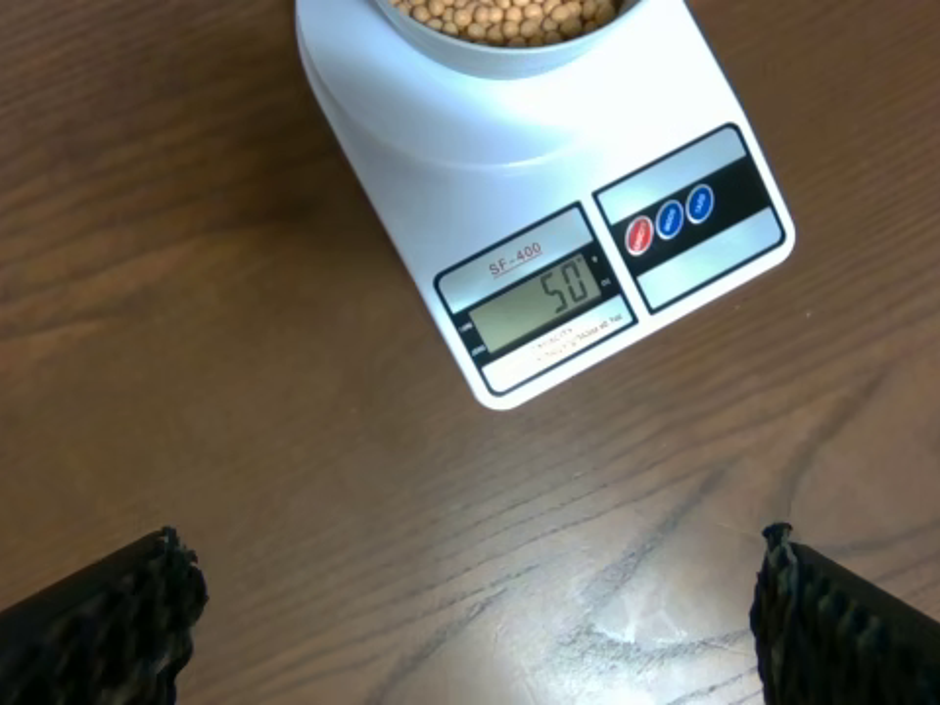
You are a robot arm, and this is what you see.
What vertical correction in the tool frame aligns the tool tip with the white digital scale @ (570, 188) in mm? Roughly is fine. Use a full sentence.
In the end effector frame, the vertical misalignment between the approach axis and the white digital scale @ (570, 188) is 20 mm up.
